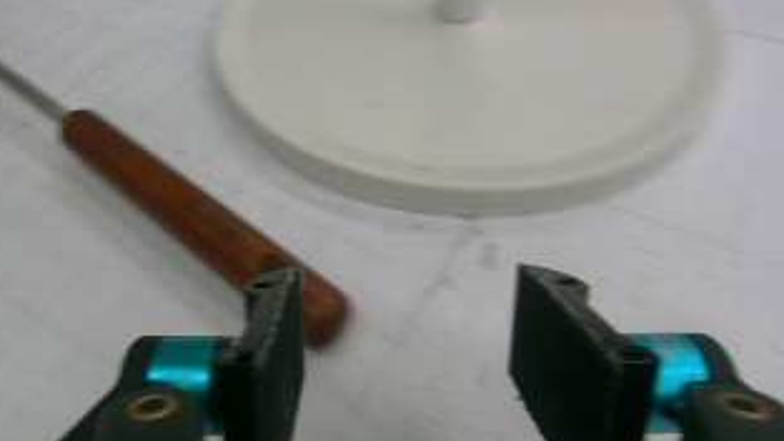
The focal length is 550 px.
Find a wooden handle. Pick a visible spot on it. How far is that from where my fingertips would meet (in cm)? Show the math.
Where the fingertips would meet: pixel (395, 321), depth ≈ 11.2 cm
Wooden handle: pixel (226, 241), depth ≈ 15.8 cm
Forward = object depth - fingertip depth = 15.8 - 11.2 = 4.6 cm
Right of the fingertips ≈ -4.5 cm
Down from the fingertips ≈ -2.0 cm
Straight-line distance = sqrt(forward^2 + right^2 + down^2) = sqrt(4.6^2 + (-4.5)^2 + (-2.0)^2) = 6.7 cm
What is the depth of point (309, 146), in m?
0.184
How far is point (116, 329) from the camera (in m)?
0.160
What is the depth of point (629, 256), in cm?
16.7
